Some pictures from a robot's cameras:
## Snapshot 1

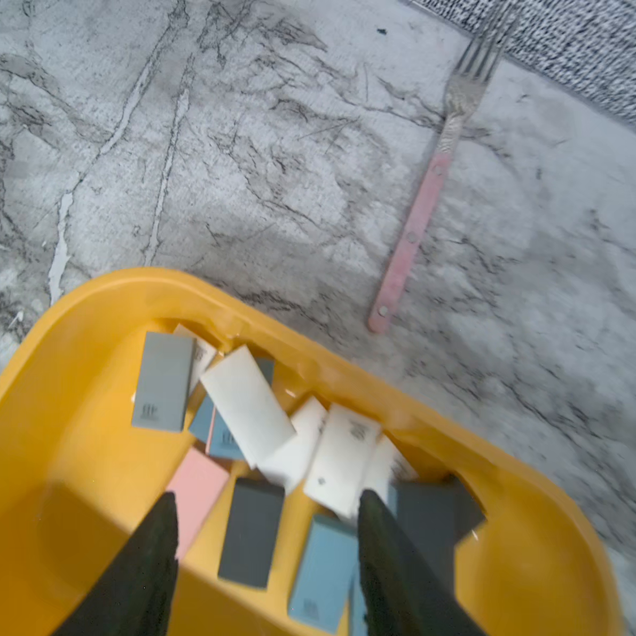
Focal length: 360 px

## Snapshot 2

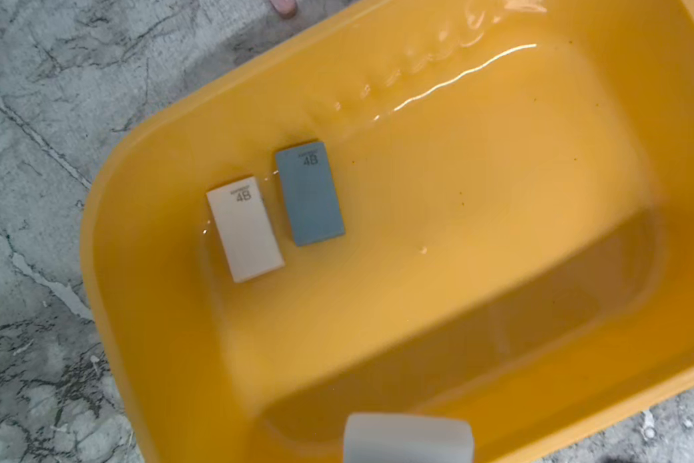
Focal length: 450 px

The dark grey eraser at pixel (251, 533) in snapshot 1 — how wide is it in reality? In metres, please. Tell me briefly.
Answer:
0.024 m
